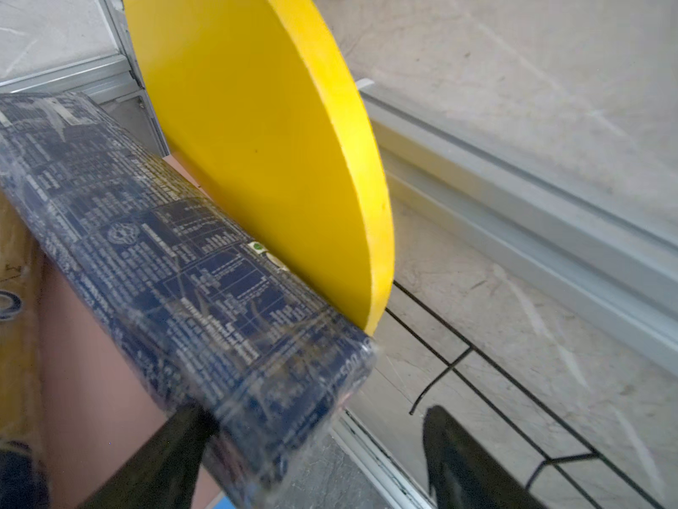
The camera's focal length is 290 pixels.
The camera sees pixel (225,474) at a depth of 0.080 metres.
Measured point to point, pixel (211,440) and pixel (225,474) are 0.010 metres apart.
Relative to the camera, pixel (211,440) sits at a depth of 0.081 metres.
